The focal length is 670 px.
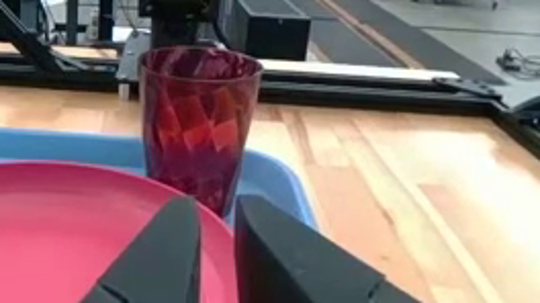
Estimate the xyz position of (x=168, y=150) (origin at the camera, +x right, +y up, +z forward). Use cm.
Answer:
(-7.1, 0.1, 45.3)

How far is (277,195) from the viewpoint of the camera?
0.529 m

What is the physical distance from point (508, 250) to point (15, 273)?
0.352 metres

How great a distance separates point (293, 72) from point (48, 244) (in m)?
0.468

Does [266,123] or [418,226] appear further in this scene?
[266,123]

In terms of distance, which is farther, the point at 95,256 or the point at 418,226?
the point at 418,226

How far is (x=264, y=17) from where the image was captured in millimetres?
2493

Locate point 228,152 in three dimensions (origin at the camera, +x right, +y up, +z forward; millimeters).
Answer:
(-30, 0, 459)

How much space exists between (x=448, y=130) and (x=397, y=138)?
0.254 ft

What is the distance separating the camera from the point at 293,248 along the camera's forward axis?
0.088m

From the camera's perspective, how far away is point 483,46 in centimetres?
425.2

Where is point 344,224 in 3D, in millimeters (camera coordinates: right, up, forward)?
(54, -55, 527)

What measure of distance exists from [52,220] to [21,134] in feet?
0.428

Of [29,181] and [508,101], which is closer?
[29,181]

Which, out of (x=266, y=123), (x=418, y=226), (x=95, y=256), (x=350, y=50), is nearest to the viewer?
(x=95, y=256)

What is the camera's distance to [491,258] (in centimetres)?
51.0

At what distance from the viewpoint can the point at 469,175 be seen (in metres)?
0.645

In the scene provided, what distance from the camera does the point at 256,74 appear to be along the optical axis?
0.454 meters

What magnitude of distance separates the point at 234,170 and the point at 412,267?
0.137m

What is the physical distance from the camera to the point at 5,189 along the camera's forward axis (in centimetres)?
44.3

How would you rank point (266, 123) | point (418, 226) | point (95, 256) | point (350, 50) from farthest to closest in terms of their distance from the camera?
1. point (350, 50)
2. point (266, 123)
3. point (418, 226)
4. point (95, 256)

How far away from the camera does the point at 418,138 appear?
719mm

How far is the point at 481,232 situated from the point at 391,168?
114 mm
